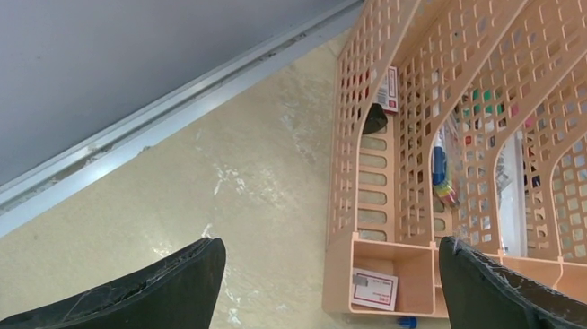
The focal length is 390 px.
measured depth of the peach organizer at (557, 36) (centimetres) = 36.0
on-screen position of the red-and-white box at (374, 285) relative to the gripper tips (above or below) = below
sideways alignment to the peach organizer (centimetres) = right by 20.3
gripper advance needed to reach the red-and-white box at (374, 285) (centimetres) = 11.5
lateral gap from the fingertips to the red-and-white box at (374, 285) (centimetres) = right by 3.4
